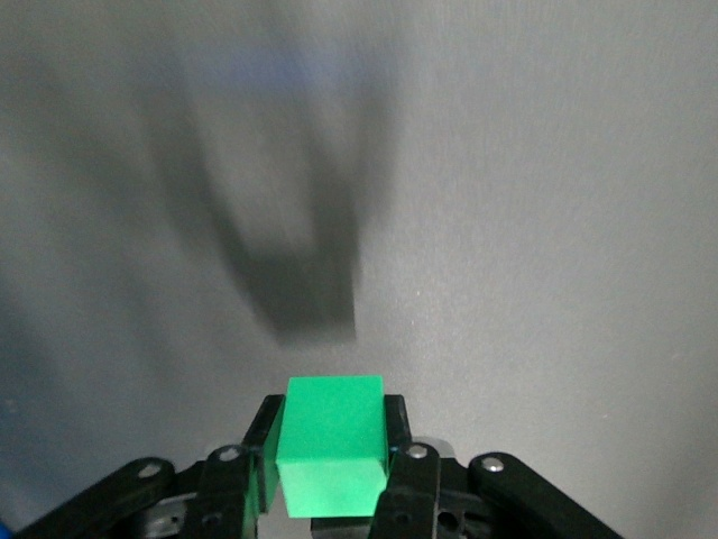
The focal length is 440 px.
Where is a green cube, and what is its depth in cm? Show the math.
Pixel: (332, 437)
Edges: (332, 377), (332, 515)
Size in pixels = 515 - 377 = 138 px
Actual size ≈ 4.5 cm
Depth = focal length * actual size / size in pixels = 440 * 4.5 / 138 = 14.3 cm
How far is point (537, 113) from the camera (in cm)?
14.8
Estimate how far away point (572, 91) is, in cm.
14.4
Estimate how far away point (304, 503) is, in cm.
14.1
